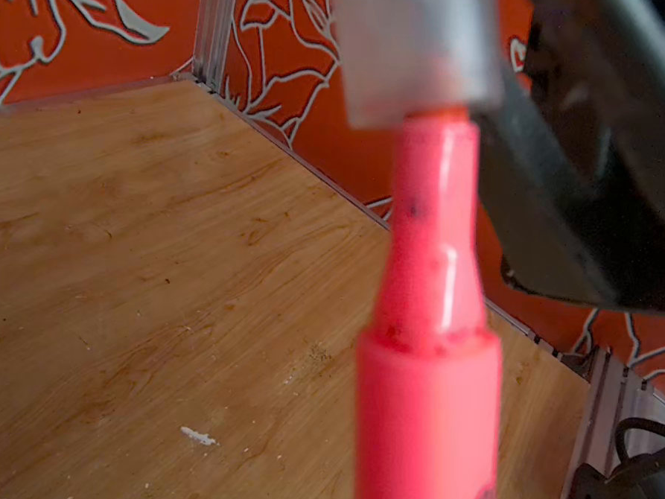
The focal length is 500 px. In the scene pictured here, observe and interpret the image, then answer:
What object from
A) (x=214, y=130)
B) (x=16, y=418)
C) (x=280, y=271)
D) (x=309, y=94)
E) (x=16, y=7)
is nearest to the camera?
(x=16, y=418)

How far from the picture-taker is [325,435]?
0.442 metres

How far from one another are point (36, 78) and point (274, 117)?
0.315 m

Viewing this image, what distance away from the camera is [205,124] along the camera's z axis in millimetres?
736

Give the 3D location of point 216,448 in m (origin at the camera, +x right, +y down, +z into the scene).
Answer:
(-0.090, 0.150, 0.408)

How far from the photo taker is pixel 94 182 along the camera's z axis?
0.588m

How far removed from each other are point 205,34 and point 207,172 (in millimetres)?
283

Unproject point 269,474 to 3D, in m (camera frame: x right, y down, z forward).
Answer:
(-0.048, 0.171, 0.404)

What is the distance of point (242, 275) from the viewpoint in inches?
21.75

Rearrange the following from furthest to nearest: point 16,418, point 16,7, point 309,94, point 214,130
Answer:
point 309,94, point 214,130, point 16,7, point 16,418

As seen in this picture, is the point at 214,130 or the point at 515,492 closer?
the point at 515,492

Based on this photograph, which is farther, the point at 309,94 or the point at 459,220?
the point at 309,94

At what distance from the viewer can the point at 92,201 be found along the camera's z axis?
0.567 m

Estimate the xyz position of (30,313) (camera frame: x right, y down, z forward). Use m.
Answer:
(-0.245, 0.052, 0.452)

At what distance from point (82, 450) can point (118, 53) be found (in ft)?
1.761

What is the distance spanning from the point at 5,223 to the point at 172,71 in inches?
15.72

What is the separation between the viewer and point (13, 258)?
48.7 cm

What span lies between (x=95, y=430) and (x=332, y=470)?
0.603 ft

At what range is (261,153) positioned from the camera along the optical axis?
73.2 centimetres

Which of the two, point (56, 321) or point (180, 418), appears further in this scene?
point (56, 321)

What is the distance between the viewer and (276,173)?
708mm

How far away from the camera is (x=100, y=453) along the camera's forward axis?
1.257 ft

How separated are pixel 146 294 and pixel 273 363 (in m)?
0.134
